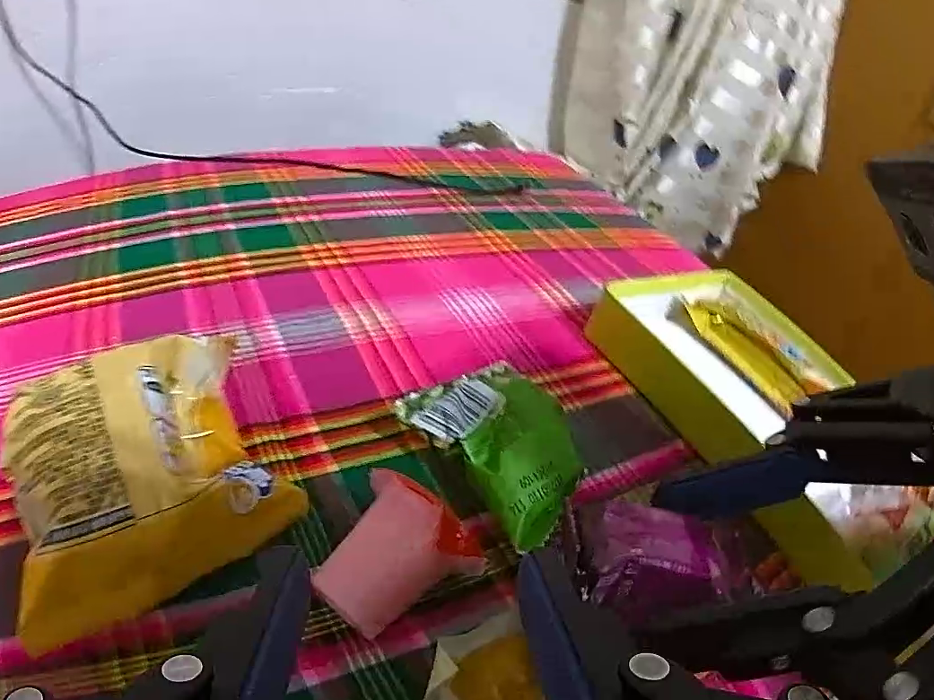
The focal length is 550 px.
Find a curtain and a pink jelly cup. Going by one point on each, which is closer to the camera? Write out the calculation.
Curtain: pixel (709, 16), depth ≈ 54.8 cm
Pink jelly cup: pixel (396, 564), depth ≈ 15.7 cm
Compare the depths: 15.7 < 54.8
Closer to the camera: pink jelly cup
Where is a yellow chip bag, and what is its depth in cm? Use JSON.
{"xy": [126, 483], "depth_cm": 14.0}
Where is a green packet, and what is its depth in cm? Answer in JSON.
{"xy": [517, 461], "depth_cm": 19.0}
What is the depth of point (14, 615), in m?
0.14
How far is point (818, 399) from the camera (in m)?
0.16
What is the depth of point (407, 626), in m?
0.17
